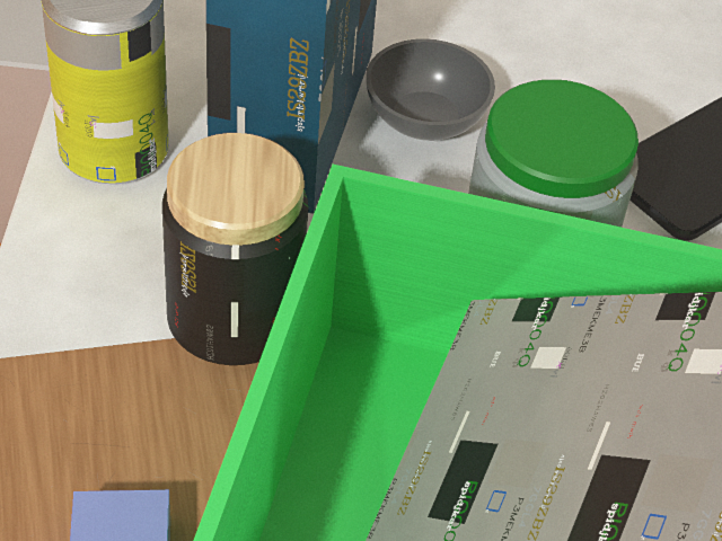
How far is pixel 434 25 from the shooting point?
3.348 ft

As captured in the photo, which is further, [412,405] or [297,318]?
[412,405]

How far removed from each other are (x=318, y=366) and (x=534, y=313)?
160mm

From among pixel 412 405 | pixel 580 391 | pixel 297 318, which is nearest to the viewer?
pixel 580 391

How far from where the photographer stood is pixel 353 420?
2.590ft

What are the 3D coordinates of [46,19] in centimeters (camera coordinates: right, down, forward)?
(-17.1, -13.7, 82.3)

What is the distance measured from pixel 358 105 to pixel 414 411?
0.25 meters

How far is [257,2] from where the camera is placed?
0.79 meters

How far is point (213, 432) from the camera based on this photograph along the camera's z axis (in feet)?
2.57

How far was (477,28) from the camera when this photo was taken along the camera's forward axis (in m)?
1.02

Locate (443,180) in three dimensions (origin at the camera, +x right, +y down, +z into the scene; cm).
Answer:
(5.1, -5.5, 92.1)

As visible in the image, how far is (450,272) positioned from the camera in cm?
77.5

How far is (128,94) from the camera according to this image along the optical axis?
33.31 inches

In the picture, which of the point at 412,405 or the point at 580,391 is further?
the point at 412,405

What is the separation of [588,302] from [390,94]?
1.090ft

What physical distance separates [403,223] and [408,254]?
22 mm

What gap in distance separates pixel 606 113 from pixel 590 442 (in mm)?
265

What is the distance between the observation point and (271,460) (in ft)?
2.35

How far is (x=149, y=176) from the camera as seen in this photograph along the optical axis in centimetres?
90.7

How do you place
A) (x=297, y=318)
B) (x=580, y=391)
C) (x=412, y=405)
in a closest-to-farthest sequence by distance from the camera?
(x=580, y=391) < (x=297, y=318) < (x=412, y=405)

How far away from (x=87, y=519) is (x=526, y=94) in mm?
328

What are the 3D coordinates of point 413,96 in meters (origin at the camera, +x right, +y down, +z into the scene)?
(0.034, -0.112, 0.965)
